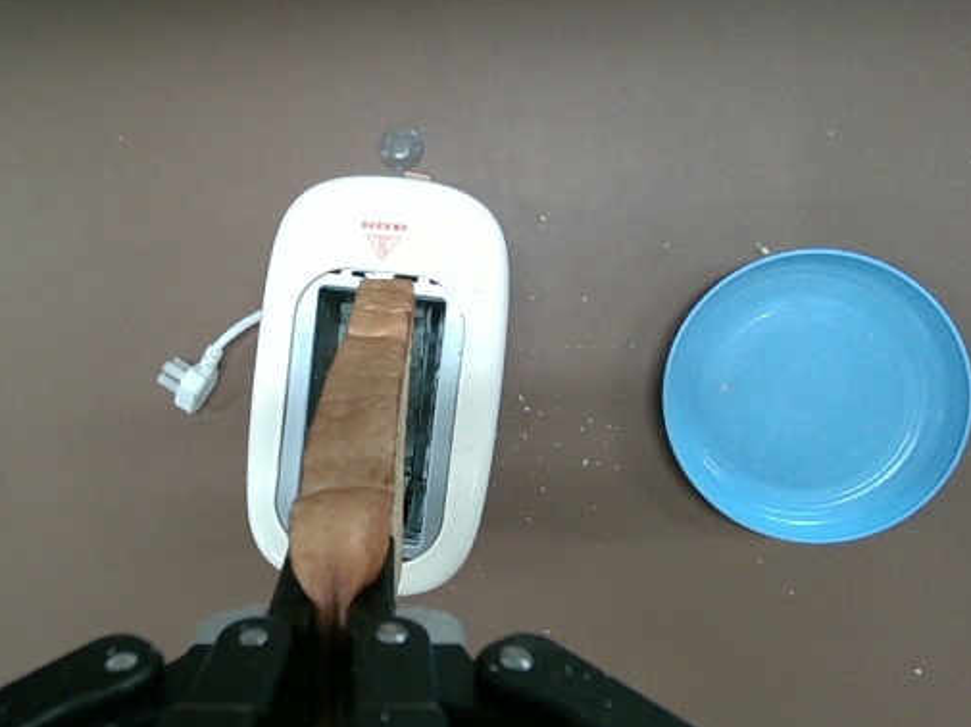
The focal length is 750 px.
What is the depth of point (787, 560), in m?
0.523
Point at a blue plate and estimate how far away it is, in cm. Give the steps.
Location: (818, 383)
Endpoints: (819, 250), (819, 541)
Span in pixels = 541 - 250 = 291 px
True span: about 19.7 cm
Distance = focal length * true span / span in pixels = 750 * 19.7 / 291 = 50.8 cm
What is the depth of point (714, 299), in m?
0.503
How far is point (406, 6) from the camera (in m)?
0.539
